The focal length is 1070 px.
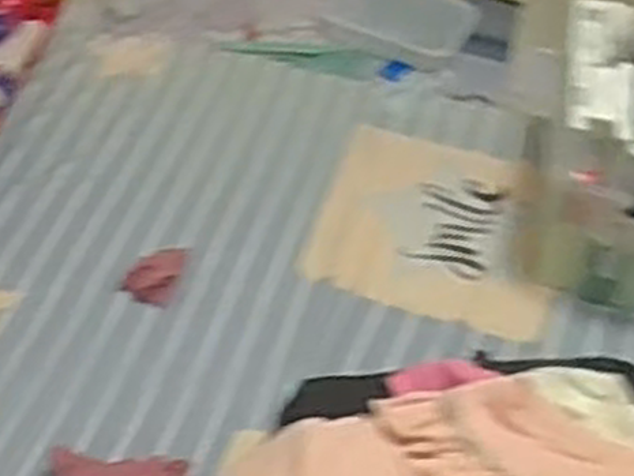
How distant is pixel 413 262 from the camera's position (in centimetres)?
150.9

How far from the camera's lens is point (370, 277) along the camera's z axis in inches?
57.97

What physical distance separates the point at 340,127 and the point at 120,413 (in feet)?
2.052

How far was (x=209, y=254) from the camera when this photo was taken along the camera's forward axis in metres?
1.469

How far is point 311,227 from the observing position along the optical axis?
5.002ft

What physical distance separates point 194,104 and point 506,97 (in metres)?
1.099

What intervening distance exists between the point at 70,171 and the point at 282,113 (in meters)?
0.356

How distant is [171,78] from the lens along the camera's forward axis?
5.884ft

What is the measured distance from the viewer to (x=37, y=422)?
127.2 centimetres

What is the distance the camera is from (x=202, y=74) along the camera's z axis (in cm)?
179.5

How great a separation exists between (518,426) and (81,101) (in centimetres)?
113.8

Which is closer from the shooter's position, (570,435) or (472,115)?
(570,435)

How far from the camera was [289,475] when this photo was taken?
782 mm

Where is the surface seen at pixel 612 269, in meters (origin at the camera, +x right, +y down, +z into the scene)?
(0.369, 0.039, 1.430)

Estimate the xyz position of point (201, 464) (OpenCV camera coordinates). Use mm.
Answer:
(-134, 260, 1225)

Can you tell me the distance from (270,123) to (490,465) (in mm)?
1024

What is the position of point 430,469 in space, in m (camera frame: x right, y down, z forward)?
(0.075, 0.157, 0.748)

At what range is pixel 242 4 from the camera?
8.323ft

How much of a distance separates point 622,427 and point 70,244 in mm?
867
